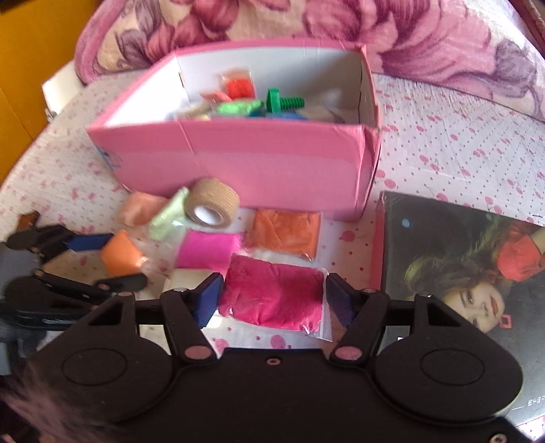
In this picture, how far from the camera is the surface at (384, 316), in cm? 7.2
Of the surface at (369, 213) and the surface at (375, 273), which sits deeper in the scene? surface at (369, 213)
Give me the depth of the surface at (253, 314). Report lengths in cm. 11.8
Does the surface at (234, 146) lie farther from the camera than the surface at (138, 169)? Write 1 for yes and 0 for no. 0
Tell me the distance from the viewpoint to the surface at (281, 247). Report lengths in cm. 21.0
